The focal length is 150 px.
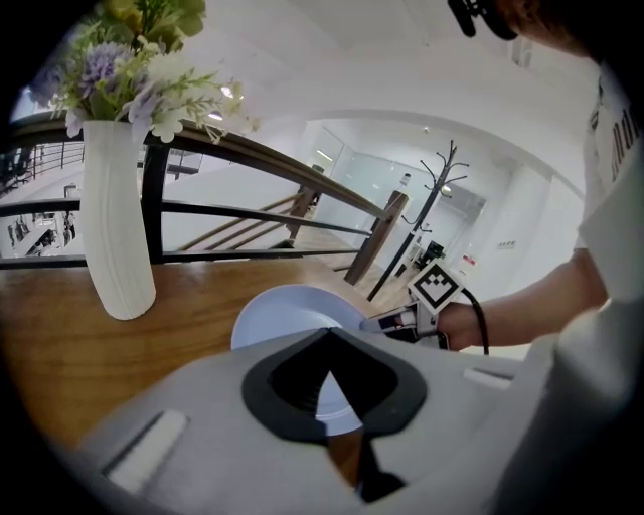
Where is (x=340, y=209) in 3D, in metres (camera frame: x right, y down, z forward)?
(0.393, -1.136, 3.643)

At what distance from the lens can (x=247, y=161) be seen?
1.242 ft

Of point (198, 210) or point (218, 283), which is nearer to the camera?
point (218, 283)

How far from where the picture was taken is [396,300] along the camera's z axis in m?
2.190

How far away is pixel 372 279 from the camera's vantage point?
252.4 centimetres

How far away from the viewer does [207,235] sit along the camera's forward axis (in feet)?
5.256

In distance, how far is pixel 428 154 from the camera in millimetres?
2337

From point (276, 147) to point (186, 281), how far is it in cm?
397.9

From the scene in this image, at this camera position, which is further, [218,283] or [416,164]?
[416,164]

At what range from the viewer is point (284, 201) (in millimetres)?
2126

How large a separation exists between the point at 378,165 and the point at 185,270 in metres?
4.018

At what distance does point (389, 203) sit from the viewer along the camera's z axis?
4.563ft

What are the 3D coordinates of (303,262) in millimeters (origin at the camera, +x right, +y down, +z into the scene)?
(-68, 21, 477)

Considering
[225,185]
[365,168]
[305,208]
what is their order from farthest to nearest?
[365,168] → [305,208] → [225,185]

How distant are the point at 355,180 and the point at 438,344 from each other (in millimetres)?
4054

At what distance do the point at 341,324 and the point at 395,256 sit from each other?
40.36 inches

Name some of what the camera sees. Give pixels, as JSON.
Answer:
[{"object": "thin black cable", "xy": [480, 317]}]

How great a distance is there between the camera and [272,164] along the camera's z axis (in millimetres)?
430
